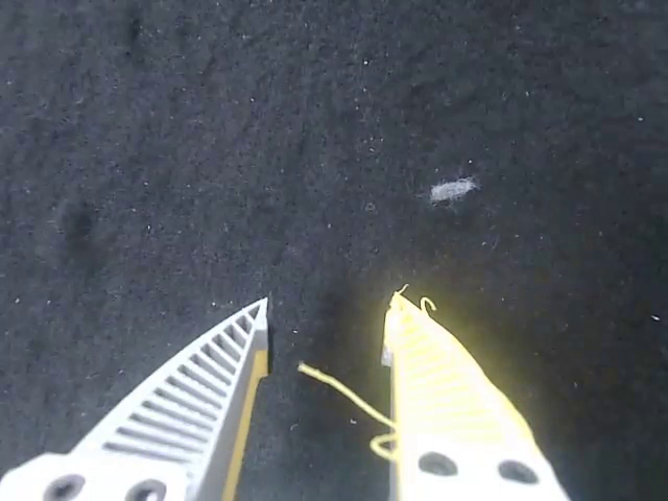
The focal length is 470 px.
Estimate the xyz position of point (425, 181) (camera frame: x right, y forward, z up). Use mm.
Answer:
(35, 156, 21)

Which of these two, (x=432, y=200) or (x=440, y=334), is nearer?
(x=440, y=334)

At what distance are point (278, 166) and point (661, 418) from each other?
13.7 centimetres

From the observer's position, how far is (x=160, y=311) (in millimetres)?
159

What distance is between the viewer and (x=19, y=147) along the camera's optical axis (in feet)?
0.598

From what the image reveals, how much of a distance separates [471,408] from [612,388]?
0.073 metres

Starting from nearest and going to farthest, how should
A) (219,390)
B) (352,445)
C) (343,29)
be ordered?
(219,390) → (352,445) → (343,29)

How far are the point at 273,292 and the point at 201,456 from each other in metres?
0.079

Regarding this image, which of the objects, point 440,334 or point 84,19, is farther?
point 84,19

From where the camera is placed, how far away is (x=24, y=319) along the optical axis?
166 mm

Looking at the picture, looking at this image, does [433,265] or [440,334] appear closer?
[440,334]

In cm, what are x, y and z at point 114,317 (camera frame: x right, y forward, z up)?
(-6.9, 16.1, -2.5)

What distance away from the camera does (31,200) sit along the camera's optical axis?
0.578ft

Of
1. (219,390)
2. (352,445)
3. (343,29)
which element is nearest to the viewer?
(219,390)

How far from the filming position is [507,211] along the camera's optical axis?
0.494 feet

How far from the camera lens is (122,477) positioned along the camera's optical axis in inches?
2.78

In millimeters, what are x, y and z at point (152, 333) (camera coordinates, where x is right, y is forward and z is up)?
(-55, 158, -30)

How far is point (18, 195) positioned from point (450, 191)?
0.512ft

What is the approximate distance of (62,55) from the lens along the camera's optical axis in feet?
0.622

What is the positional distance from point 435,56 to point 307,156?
56 mm

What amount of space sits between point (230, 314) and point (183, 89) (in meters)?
0.086

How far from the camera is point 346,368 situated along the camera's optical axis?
147 mm

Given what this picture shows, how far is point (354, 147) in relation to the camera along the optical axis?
16.2 cm
